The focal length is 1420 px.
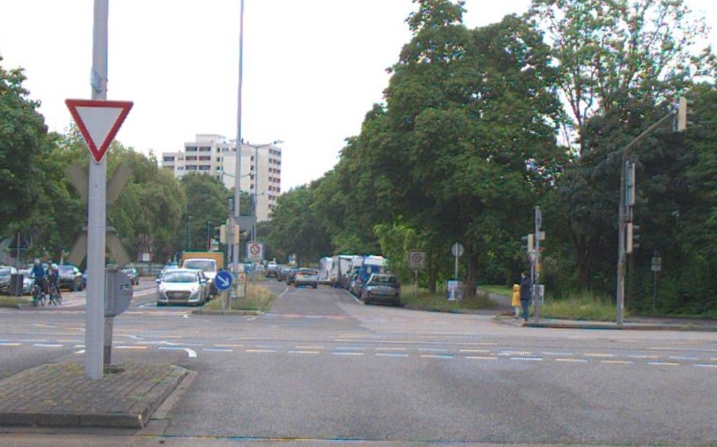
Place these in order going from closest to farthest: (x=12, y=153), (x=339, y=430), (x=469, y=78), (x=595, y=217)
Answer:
(x=339, y=430) < (x=12, y=153) < (x=595, y=217) < (x=469, y=78)

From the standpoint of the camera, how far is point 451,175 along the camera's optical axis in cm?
6514

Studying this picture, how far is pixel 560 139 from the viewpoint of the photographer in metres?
76.3

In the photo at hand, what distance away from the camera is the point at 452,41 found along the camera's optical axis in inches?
2654

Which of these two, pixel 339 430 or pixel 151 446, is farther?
pixel 339 430

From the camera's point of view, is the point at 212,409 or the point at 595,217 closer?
the point at 212,409

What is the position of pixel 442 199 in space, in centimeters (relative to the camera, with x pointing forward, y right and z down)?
(6642, 391, -106)

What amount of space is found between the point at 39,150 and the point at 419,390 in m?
36.3

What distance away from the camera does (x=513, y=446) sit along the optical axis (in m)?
12.9

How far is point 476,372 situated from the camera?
19164mm

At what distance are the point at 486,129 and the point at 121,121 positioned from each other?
49167 mm

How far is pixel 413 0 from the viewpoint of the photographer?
68325 mm

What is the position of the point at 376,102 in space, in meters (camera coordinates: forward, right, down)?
(70.65, 0.87, -5.69)

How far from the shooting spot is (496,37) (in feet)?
221

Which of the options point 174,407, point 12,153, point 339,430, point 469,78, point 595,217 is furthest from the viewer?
point 469,78

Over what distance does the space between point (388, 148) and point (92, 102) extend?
1979 inches

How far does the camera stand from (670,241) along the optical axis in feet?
202

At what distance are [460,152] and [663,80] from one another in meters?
9.81

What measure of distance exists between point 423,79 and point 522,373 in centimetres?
4922

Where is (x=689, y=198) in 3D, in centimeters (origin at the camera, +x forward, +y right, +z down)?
(6256, 1432, -103)

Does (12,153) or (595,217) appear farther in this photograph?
(595,217)

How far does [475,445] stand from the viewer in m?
12.9

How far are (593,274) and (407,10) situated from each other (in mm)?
15533
